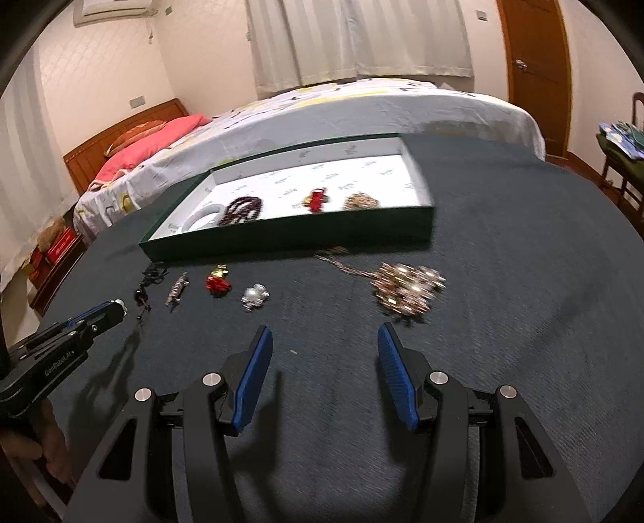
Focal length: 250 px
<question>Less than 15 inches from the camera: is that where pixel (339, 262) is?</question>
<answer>Yes</answer>
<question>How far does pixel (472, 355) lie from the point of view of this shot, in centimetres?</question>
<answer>11.8 centimetres, roughly.</answer>
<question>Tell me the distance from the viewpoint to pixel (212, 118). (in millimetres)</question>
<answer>Close to 1720 millimetres.</answer>
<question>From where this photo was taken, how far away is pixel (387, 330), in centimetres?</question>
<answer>Estimated at 10.6 centimetres.</answer>
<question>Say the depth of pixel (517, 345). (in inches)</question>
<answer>Somewhere near 4.4 inches.</answer>
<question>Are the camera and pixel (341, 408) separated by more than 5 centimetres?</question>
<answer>Yes</answer>
